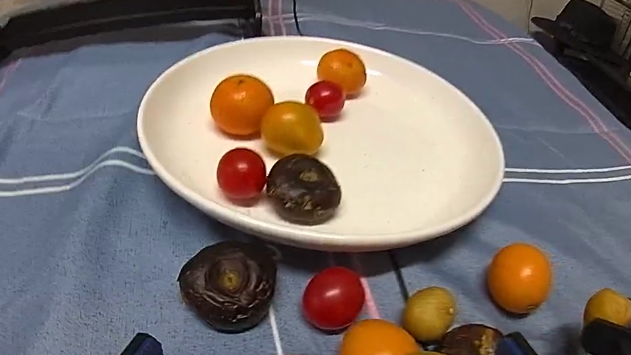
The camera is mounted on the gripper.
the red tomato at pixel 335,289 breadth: 1.1 in.
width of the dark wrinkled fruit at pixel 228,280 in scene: 1.7 in.
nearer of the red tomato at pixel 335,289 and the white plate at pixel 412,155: The red tomato.
